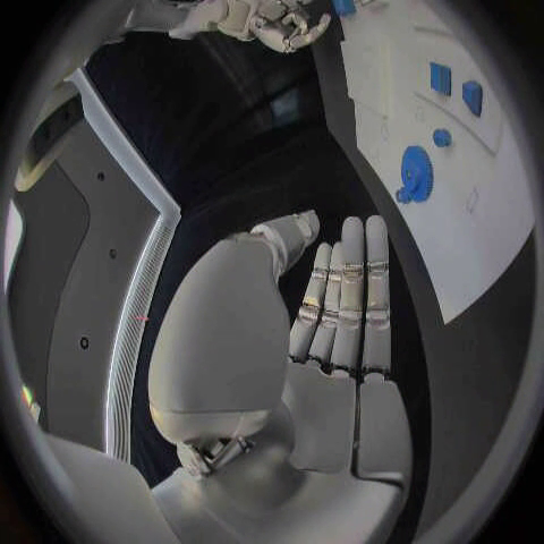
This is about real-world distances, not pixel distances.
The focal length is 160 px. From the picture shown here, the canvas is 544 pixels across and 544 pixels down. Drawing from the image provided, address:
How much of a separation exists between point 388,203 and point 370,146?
0.112 metres

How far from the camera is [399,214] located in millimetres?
219

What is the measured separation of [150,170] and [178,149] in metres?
0.601

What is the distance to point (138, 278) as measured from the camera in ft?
4.242

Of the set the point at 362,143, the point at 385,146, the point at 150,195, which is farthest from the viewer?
the point at 150,195

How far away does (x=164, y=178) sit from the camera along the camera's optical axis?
1392 mm

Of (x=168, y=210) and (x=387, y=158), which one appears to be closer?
(x=387, y=158)

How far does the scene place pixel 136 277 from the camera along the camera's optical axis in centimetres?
127.4

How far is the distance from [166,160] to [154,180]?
32.4 cm

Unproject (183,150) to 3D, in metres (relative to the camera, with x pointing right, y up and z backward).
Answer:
(-0.835, 0.903, -1.099)

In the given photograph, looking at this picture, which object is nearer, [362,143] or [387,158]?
[387,158]

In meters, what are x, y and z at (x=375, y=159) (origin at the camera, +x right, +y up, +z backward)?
(0.219, 0.195, -0.252)

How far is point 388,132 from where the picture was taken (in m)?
0.170

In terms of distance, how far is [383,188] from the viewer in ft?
0.856

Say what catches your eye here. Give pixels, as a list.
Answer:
- gear (415, 175)

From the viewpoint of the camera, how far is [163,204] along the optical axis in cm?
147.4

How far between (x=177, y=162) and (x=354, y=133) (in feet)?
5.204

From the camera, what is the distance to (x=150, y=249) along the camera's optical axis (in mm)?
1381
